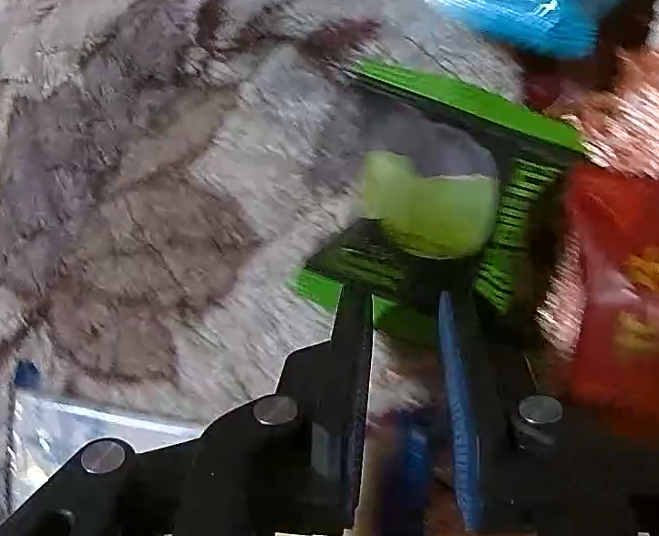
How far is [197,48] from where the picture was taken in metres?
0.169

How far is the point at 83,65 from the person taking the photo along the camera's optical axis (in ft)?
0.606

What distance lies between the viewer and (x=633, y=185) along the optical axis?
0.320 ft

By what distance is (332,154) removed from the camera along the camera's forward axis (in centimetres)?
15.3

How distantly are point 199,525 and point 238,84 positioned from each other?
5.33 inches

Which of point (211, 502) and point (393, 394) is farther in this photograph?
point (393, 394)

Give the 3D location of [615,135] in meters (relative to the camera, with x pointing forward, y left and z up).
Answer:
(0.106, -0.061, 0.027)

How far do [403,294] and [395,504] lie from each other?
4.6 centimetres

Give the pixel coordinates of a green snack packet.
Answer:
[454,169]

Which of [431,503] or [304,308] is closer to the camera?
[431,503]

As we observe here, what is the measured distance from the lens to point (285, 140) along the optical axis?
159mm

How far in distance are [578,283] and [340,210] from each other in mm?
66

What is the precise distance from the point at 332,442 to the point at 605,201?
0.068 metres

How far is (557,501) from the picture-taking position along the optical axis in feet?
0.210

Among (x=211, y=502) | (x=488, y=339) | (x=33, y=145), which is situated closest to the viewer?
(x=211, y=502)

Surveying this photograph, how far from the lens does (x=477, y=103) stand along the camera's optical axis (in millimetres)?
122

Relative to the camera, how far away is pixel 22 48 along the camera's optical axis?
20.0 cm

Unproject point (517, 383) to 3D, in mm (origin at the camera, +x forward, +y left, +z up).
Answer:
(85, -29, -19)
